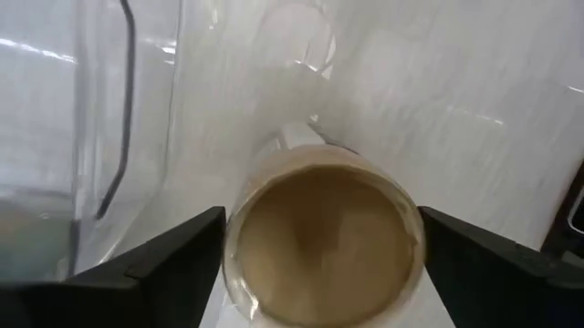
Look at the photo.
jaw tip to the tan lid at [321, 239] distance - 18 mm
